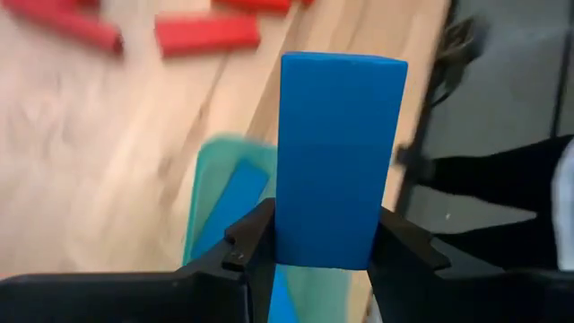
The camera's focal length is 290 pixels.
Query: If a strip of tape covers one side edge of the picture far enough to hide the blue block at (342, 89) but not the red bar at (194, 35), which edge is it on: left or right?
Result: right
Query: Comparing closeness to the camera, which of these claims is a mistake: the red bar is nearer or the blue block at (342, 89) is nearer?
Result: the red bar is nearer
Query: Suppose the blue block at (342, 89) and the red bar traded spots. Would the blue block at (342, 89) then be nearer the camera than the red bar?
Result: no
Query: After rotating the picture a whole turn, is the red bar on the right or left of the blue block at (342, 89)?
Result: left
Query: Treating the image as a 2D array with row 0 at the bottom, is the blue block at (342, 89) in a lower-numbered row than the red bar?
Result: yes
